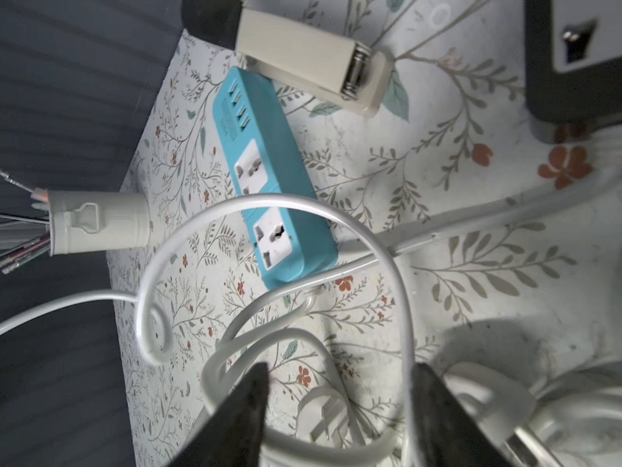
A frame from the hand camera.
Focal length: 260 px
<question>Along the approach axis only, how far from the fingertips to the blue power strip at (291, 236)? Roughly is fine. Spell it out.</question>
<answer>Eighty-two millimetres.</answer>
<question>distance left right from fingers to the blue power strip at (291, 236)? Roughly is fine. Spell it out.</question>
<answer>Left: thirty-four millimetres.</answer>
